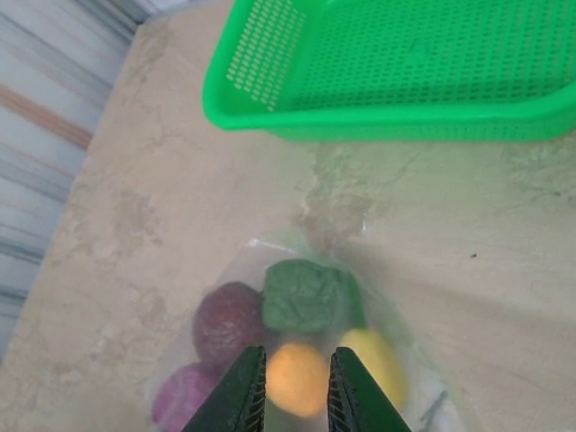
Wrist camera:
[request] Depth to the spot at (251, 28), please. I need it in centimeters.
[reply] approximately 51.3 centimetres
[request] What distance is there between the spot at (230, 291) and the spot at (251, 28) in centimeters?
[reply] approximately 29.1 centimetres
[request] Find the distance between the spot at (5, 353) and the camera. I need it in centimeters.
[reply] approximately 71.5 centimetres
